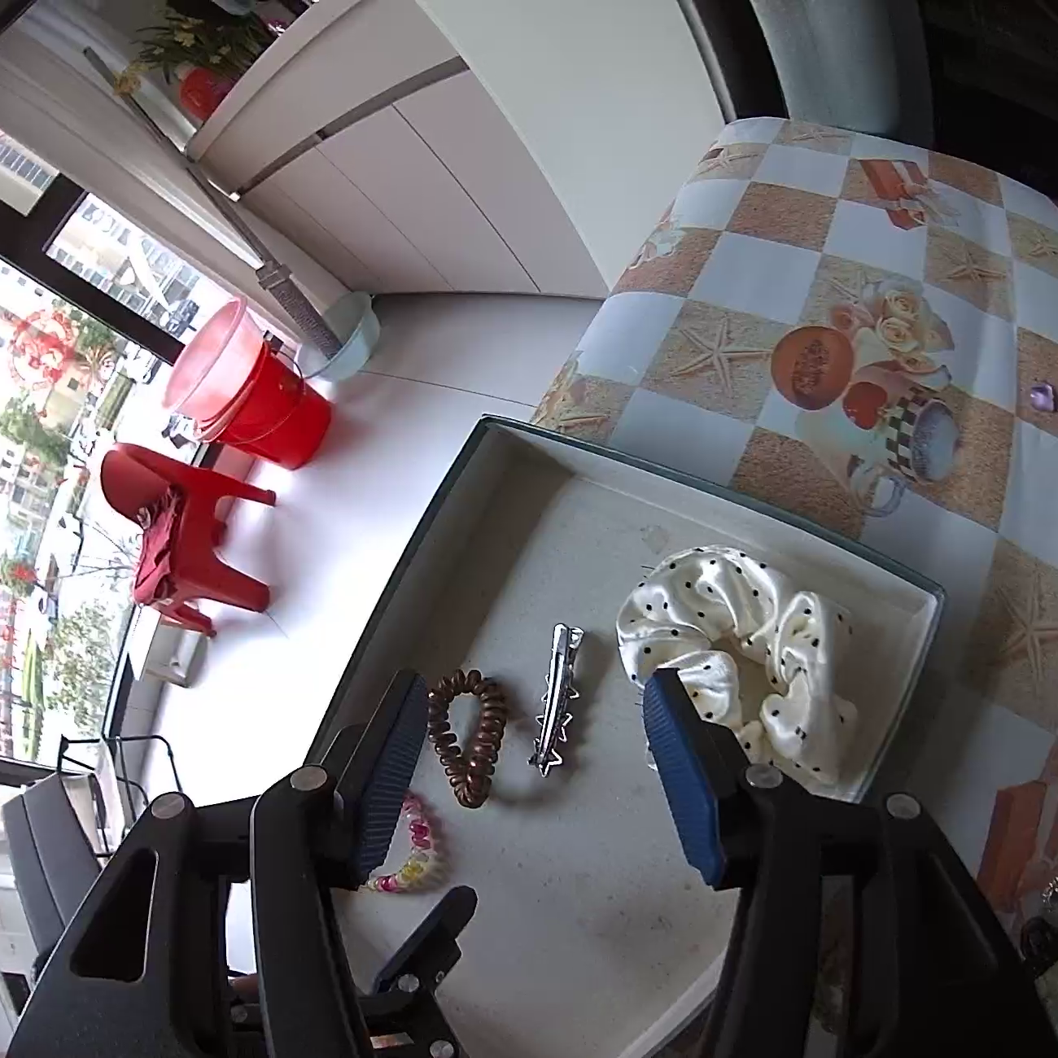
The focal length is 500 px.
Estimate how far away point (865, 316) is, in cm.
19.6
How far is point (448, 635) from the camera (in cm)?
24.4
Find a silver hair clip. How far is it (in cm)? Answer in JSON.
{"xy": [555, 699], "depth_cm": 20.0}
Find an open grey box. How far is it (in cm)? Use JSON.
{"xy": [928, 603], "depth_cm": 13.4}
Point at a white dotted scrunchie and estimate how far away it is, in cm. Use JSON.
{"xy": [743, 653], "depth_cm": 16.6}
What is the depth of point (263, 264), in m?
1.129
